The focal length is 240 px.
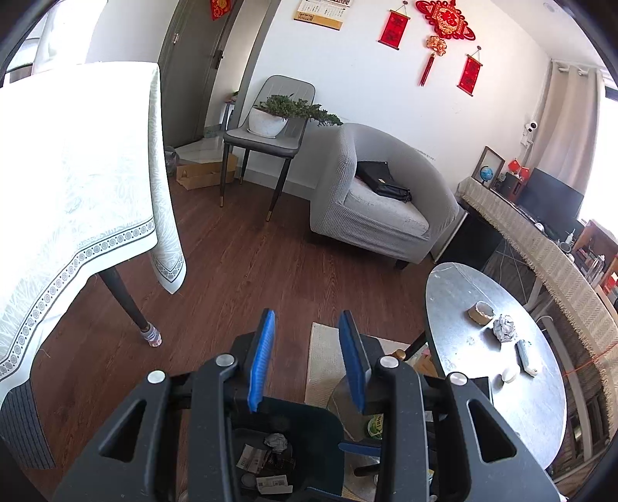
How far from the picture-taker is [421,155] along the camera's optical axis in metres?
1.320

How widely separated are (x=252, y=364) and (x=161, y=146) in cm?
35.8

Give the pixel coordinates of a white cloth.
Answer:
[70,185]

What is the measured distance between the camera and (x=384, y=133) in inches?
53.24

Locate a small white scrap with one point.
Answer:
(510,375)

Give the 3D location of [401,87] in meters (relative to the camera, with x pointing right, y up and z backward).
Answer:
(0.627, 1.114, -1.184)

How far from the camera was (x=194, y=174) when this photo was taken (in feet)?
4.820

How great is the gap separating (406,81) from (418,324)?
1.502 metres

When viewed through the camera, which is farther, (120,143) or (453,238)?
(453,238)

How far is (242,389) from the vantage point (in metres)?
0.066

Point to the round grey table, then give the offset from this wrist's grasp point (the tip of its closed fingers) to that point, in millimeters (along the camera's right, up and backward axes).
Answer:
(456, 294), offset (261, -31, -221)

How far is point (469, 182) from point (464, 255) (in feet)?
1.840

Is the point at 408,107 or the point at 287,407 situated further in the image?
the point at 408,107

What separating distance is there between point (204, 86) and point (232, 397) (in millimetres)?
2723

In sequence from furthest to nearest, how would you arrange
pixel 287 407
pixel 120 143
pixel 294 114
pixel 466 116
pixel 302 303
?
pixel 466 116
pixel 294 114
pixel 302 303
pixel 287 407
pixel 120 143

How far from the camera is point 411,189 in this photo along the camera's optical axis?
1.309 m

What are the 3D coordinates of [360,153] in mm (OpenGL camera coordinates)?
(328, 632, -1343)

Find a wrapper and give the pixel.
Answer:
(526, 356)

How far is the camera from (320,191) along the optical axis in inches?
45.53

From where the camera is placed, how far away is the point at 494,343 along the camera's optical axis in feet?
0.903

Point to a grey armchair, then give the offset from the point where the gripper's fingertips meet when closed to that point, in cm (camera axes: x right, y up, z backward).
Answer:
[379, 201], offset (34.8, 29.9, -95.7)

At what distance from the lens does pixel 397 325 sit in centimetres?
99.9

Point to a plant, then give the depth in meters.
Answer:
[283,105], 1.010 meters
